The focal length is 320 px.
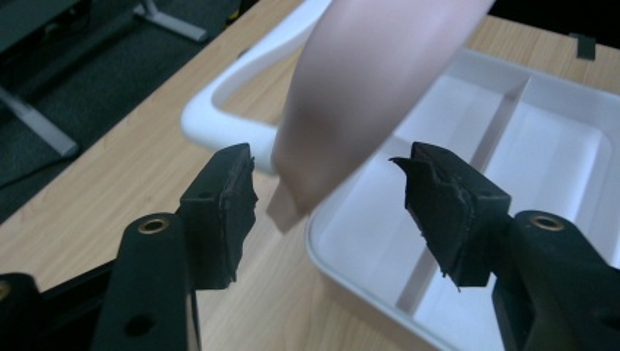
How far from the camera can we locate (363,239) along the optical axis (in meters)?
0.217

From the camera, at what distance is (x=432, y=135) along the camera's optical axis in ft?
0.838

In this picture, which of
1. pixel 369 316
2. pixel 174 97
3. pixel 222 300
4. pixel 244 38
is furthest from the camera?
pixel 244 38

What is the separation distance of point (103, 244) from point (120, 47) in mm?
1577

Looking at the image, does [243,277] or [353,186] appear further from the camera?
[243,277]

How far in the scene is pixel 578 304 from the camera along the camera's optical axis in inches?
1.99

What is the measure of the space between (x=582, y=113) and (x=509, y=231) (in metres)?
0.238

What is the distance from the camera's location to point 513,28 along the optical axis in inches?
18.22

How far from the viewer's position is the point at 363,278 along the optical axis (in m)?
0.203

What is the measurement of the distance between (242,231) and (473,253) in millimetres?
63

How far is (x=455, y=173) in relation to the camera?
89 millimetres

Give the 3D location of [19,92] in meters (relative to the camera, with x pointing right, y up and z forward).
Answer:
(-1.318, 0.374, 1.435)

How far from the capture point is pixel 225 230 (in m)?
0.080

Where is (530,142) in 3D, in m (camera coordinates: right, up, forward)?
(0.171, 0.025, 0.242)

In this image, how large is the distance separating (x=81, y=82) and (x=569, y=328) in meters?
1.828

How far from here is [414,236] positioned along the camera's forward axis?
21.4 centimetres

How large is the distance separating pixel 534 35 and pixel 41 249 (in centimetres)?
68.8

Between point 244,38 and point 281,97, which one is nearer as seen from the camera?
point 281,97

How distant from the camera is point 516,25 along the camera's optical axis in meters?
0.464

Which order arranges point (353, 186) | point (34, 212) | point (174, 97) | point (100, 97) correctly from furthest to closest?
point (100, 97) → point (174, 97) → point (34, 212) → point (353, 186)

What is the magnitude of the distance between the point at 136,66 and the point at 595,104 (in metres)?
1.672

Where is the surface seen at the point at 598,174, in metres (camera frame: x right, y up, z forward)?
(0.206, 0.000, 0.223)

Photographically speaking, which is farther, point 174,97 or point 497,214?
point 174,97
